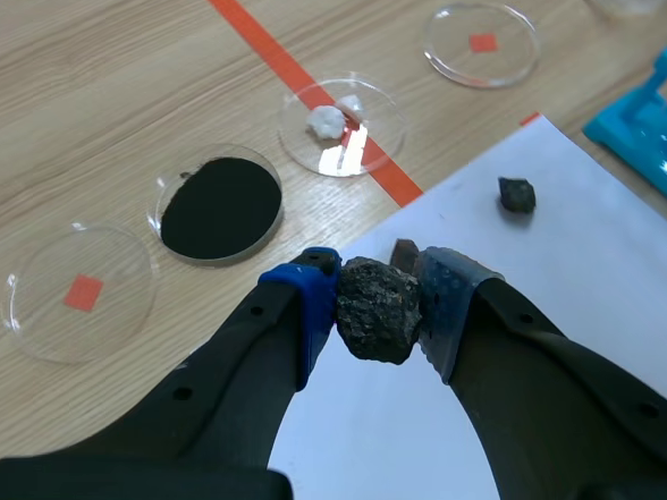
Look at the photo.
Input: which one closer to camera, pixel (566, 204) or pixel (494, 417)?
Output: Pixel (494, 417)
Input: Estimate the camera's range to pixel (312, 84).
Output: 0.342 m
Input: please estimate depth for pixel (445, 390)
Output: 0.245 m
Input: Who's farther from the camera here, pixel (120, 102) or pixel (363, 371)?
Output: Pixel (120, 102)
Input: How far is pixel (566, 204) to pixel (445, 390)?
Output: 0.153 m
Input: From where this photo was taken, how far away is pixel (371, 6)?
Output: 0.381 m
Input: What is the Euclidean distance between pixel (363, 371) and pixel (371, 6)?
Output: 0.305 m
